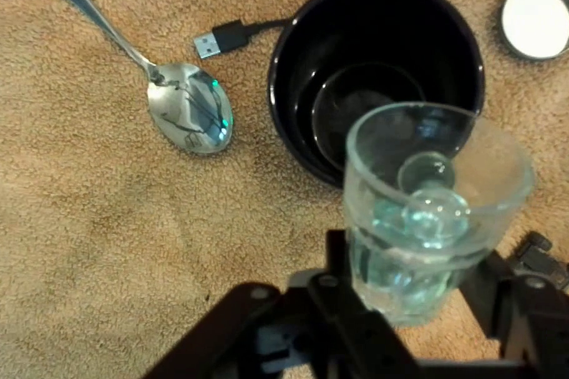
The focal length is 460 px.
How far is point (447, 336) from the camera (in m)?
0.269
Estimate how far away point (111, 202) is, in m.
0.284
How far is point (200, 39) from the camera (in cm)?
26.2
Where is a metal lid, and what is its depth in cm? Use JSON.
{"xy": [543, 22], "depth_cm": 24.8}
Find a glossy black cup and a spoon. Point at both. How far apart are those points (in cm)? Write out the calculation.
Glossy black cup: pixel (378, 42), depth ≈ 22.2 cm
Spoon: pixel (189, 110), depth ≈ 25.0 cm
Offset across the image ≈ 10.3 cm
Depth offset = 25.0 - 22.2 = 2.8 cm
Straight-line distance = sqrt(offset across the image^2 + depth offset^2) = sqrt(10.3^2 + 2.8^2) = 10.7 cm
